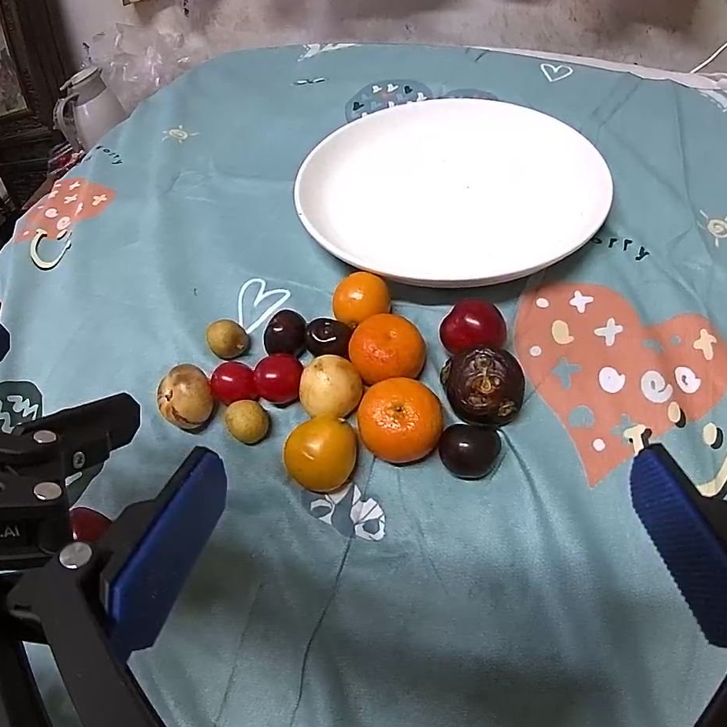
Prompt: Placing cropped thumbnails of the blotchy beige fruit near column 185, row 396 and the smooth orange-yellow fruit near column 318, row 451 side by side in their original left-to-right order, which would be at the left end, the smooth orange-yellow fruit near column 318, row 451 or the blotchy beige fruit near column 185, row 396?
Response: the blotchy beige fruit

Prompt: Shifting the blotchy beige fruit near column 185, row 396 which way, right or left in the camera view, would widen the horizontal gap between it and the smooth orange-yellow fruit near column 318, row 451?
Response: left

